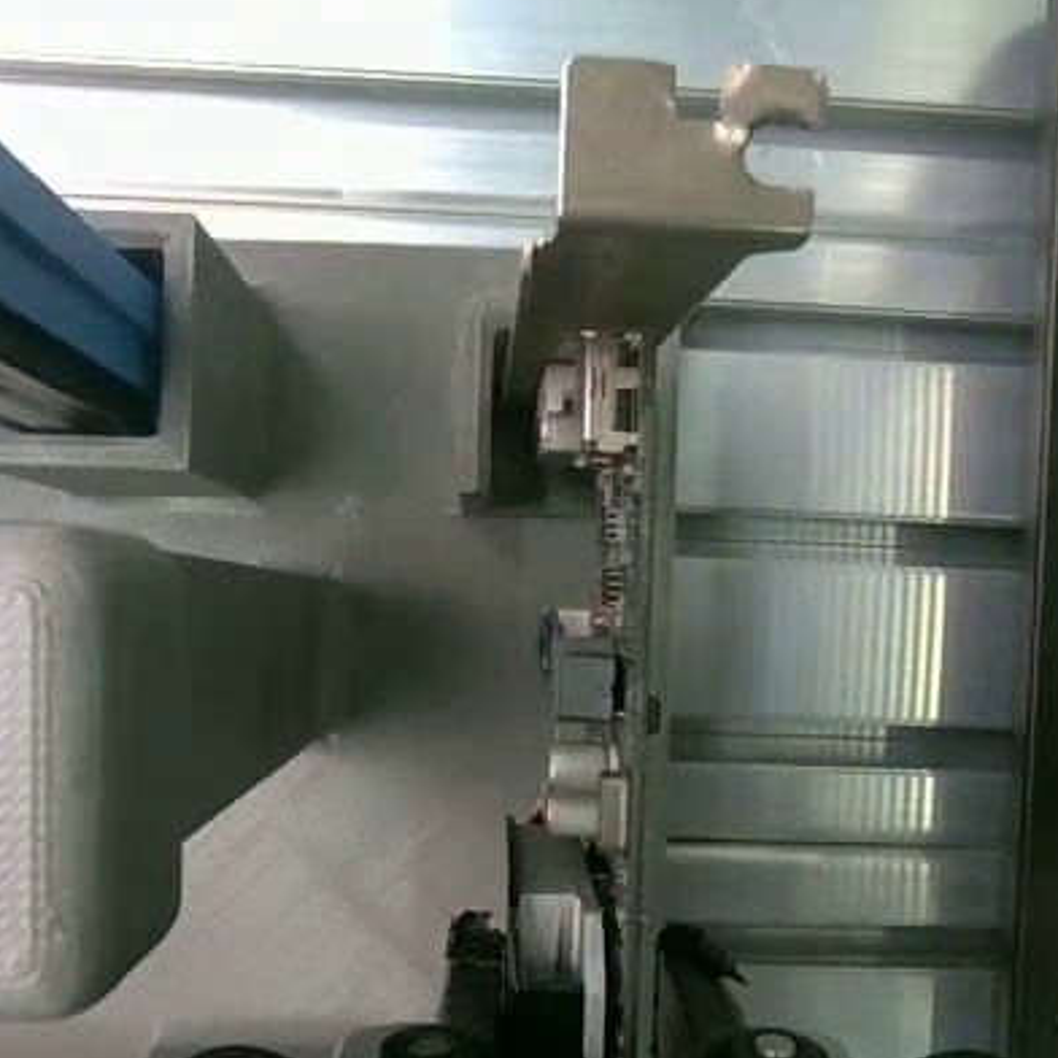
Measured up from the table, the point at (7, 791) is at 5.6 in.
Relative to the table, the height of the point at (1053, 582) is 0.8 in.
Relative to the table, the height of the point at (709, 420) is 0.0 in.
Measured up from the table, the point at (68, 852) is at 5.6 in.
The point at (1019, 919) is 0.7 in above the table.
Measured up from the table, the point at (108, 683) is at 5.5 in.
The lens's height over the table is 8.0 in.
